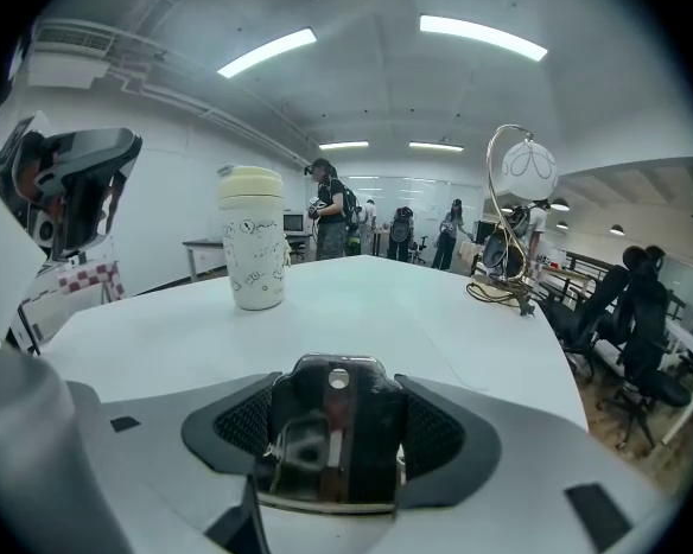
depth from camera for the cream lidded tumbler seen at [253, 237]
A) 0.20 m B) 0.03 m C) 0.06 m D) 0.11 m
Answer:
A)
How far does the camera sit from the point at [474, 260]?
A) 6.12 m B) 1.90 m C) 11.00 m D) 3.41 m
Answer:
D)
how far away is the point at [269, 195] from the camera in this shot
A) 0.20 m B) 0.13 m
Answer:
A)
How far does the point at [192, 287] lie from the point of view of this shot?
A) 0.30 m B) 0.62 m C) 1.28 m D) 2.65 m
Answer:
A)
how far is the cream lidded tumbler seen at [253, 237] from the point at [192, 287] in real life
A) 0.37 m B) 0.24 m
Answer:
B)
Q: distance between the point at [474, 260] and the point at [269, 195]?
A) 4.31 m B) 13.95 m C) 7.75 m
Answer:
A)
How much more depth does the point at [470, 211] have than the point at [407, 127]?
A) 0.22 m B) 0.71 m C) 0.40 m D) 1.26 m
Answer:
B)
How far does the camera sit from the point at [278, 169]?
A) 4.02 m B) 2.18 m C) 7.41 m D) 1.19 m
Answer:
A)
